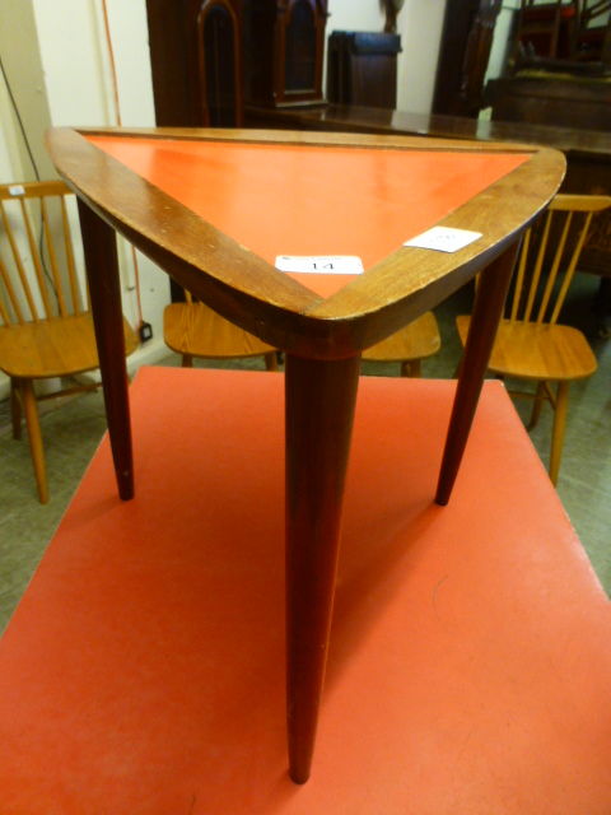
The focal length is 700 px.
| longest extent of the paper tag near 321,264 | 66 millimetres |
